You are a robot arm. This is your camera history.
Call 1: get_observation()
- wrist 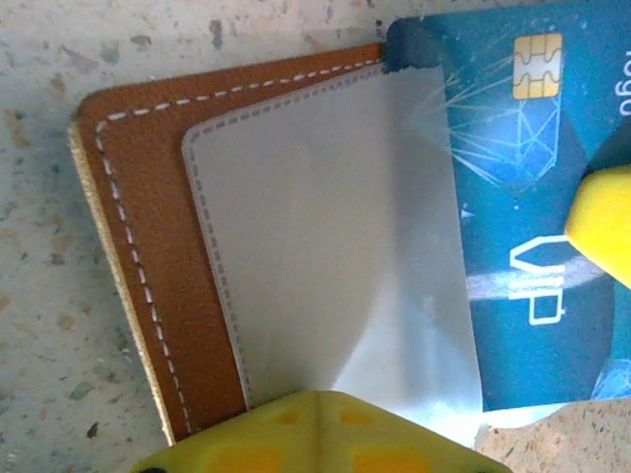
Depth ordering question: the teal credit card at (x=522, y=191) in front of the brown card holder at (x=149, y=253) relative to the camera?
No
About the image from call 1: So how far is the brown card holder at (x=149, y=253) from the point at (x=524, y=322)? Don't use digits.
Seventy-six millimetres
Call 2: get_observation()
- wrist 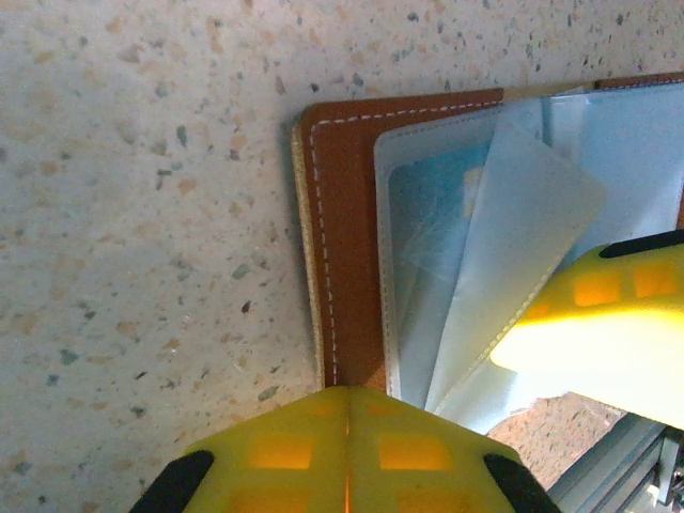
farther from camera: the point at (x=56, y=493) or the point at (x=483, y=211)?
The point at (x=483, y=211)
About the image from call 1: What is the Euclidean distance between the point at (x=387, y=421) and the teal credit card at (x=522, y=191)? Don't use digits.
Fifty millimetres
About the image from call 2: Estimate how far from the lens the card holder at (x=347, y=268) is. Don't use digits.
Eighty-five millimetres
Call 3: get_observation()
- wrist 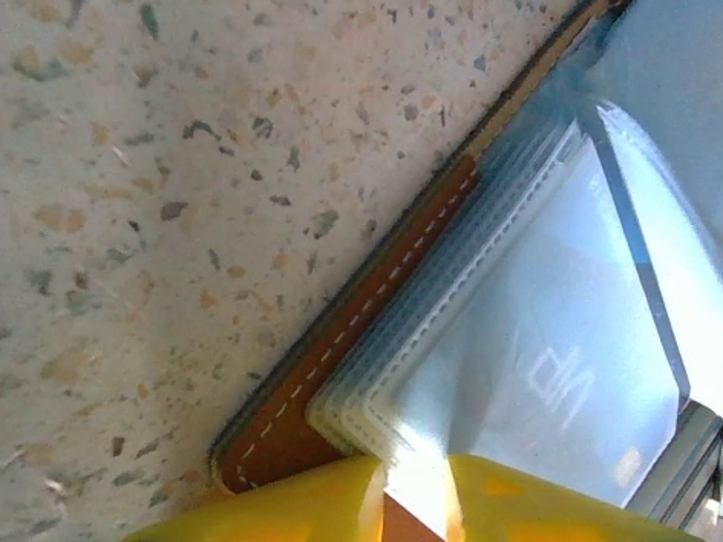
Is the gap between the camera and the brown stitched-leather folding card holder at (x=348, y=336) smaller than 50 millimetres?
No
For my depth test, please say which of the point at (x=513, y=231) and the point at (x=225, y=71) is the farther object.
The point at (x=513, y=231)
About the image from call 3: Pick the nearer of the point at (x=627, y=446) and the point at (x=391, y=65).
The point at (x=391, y=65)
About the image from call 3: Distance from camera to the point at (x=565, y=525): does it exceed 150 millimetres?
No
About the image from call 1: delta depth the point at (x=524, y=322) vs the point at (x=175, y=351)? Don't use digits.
Thirty millimetres
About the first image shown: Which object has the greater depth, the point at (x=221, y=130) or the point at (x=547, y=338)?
The point at (x=547, y=338)
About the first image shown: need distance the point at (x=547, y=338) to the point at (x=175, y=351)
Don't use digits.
Seventy-six millimetres
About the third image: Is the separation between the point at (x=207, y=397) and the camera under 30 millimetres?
No
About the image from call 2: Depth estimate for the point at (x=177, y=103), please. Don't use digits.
Sixty-three millimetres
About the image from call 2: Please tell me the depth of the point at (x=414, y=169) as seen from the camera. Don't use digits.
Eighty-nine millimetres
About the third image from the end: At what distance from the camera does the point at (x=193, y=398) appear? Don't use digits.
Seventy-four millimetres
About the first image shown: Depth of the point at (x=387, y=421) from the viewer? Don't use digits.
Seventy-seven millimetres
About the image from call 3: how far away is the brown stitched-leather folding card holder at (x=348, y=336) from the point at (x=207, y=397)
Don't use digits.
Twenty-one millimetres
